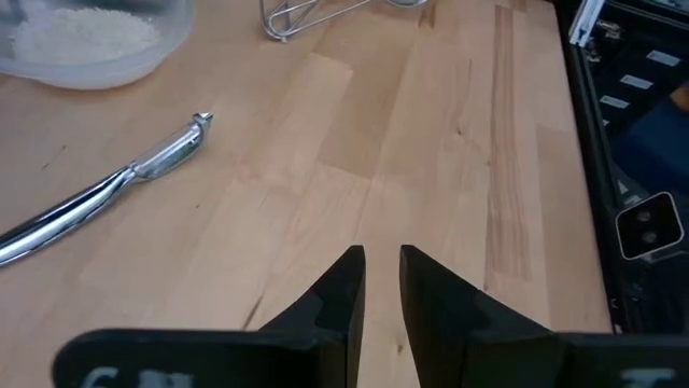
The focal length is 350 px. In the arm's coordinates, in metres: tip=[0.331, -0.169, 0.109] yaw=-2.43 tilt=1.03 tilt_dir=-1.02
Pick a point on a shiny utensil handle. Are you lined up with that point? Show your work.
Shiny utensil handle: pixel (60, 219)
Going straight down, the gripper lands at: (318, 349)
Error right in the picture ~ -0.157 m
Error up in the picture ~ 0.063 m
Picture right, in the arm's axes = (cos(yaw), sin(yaw)) = (cos(-2.43), sin(-2.43)) = (-0.757, -0.653)
Picture up, in the arm's axes = (-sin(yaw), cos(yaw)) = (0.653, -0.757)
Move = error right * picture right + error up * picture up = -0.157 * (-0.757, -0.653) + 0.063 * (0.653, -0.757) = (0.160, 0.055) m
Goal = tip + move = (0.331, -0.169) + (0.160, 0.055) = (0.491, -0.114) m
Distance to move = sqrt(0.160**2 + 0.055**2) = 0.169 m
Lined up (within 0.02 m)? 0.169 >= 0.02, so no
